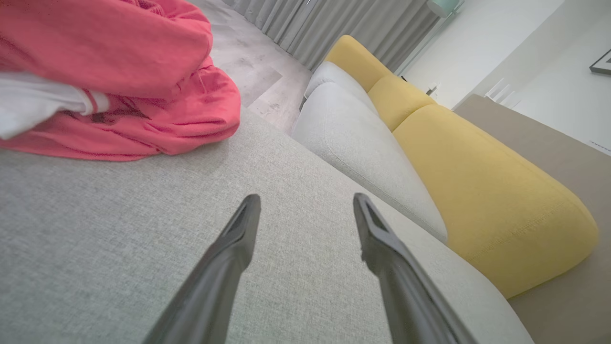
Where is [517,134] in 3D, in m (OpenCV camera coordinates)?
(1.110, -0.257, 1.185)

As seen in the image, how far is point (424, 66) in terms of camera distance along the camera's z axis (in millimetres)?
2582

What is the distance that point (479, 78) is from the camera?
65.76 inches

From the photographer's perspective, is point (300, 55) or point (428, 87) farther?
point (300, 55)

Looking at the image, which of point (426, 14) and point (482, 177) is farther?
point (426, 14)

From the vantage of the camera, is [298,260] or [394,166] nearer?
[298,260]

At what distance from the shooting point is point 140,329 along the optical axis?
12.2 cm

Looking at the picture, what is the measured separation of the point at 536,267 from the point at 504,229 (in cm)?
17.7

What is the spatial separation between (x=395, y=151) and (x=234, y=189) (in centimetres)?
93.0

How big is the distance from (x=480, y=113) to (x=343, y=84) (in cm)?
92.4

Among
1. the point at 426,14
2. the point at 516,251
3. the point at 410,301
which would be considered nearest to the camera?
the point at 410,301

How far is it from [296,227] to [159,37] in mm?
195

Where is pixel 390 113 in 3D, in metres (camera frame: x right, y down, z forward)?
(0.659, -0.542, 1.813)

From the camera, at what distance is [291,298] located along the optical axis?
0.608 feet

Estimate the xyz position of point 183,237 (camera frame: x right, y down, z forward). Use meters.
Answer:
(-0.088, 0.039, 0.167)

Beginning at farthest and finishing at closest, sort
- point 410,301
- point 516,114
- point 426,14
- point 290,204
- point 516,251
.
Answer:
point 426,14 → point 516,114 → point 516,251 → point 290,204 → point 410,301

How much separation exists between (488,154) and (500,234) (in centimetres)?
35.8

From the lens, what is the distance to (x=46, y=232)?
12.2 centimetres

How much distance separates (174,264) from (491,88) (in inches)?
86.09

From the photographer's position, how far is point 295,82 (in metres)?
2.347

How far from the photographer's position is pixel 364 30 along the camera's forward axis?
10.211 feet

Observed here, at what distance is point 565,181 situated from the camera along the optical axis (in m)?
0.888

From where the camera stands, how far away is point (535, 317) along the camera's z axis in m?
0.737
